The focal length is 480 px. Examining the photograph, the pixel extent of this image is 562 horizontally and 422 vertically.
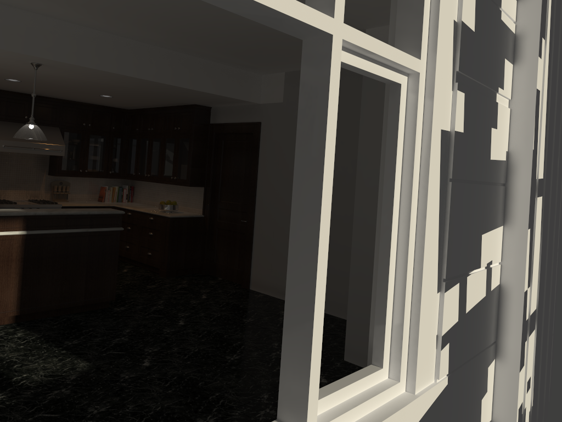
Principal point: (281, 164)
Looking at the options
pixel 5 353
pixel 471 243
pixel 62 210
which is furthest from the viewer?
pixel 62 210

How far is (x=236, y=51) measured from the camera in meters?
5.56

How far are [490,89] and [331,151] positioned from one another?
64.5 inches

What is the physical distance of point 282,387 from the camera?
6.38 feet

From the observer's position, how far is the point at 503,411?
10.7 feet

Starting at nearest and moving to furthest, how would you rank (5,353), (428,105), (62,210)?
(428,105), (5,353), (62,210)

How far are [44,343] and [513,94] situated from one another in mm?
4326

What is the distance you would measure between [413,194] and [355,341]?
7.68ft

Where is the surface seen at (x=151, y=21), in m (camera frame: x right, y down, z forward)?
(-1.24, -1.37, 4.63)

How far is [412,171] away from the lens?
2.42m

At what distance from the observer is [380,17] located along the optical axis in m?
4.06

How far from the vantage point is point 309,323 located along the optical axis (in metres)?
1.87

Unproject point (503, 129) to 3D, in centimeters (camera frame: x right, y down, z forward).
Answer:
(148, -23, 323)

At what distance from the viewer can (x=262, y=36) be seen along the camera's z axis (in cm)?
488

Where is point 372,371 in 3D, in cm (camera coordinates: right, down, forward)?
(44, 100, 234)

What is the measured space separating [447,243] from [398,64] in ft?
3.29

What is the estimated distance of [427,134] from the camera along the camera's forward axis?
245 cm

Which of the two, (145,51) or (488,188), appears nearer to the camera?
(488,188)

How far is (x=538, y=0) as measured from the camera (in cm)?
325

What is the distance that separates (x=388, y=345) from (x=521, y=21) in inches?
93.0

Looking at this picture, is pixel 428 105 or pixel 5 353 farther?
pixel 5 353

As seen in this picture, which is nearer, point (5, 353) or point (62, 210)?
point (5, 353)

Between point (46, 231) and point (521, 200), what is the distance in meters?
4.28
